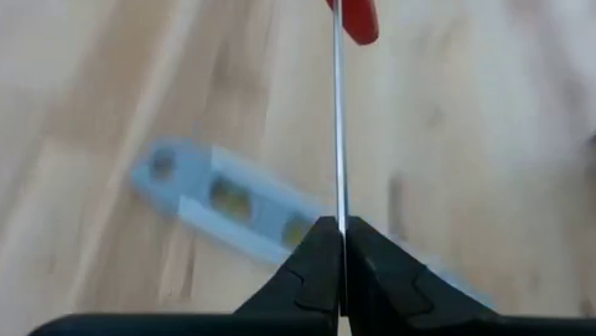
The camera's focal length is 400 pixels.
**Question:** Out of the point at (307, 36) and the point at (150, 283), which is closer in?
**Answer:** point at (150, 283)

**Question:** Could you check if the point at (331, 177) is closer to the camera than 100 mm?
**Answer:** No

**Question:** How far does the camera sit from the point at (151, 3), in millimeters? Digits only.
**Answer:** 317

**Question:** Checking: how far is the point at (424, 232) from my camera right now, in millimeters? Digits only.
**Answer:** 262

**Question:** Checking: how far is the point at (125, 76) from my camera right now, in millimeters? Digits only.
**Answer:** 280

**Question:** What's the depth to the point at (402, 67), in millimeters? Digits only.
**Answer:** 330

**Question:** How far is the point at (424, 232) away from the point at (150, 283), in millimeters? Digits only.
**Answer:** 170

